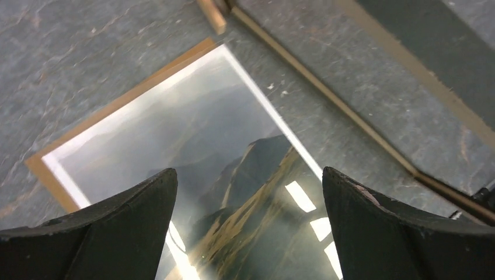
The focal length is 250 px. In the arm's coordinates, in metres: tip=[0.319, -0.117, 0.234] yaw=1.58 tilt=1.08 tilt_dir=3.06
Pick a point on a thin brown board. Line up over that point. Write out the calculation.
Thin brown board: pixel (35, 163)
Spot straight below the gripper: (223, 182)
Error right in the picture ≈ -0.244 m
Error up in the picture ≈ 0.024 m
Picture right, in the arm's axes = (cos(yaw), sin(yaw)) = (cos(1.58), sin(1.58)) = (-0.009, 1.000)
Picture up, in the arm's axes = (-sin(yaw), cos(yaw)) = (-1.000, -0.009)
Move = error right × picture right + error up × picture up = -0.244 × (-0.009, 1.000) + 0.024 × (-1.000, -0.009) = (-0.022, -0.244) m
Goal = tip + move = (0.319, -0.117) + (-0.022, -0.244) = (0.297, -0.361) m
Length of the move = √((-0.022)² + (-0.244)²) = 0.245 m
Lined up before the move (within 0.02 m)? 0.245 ≥ 0.02, so no
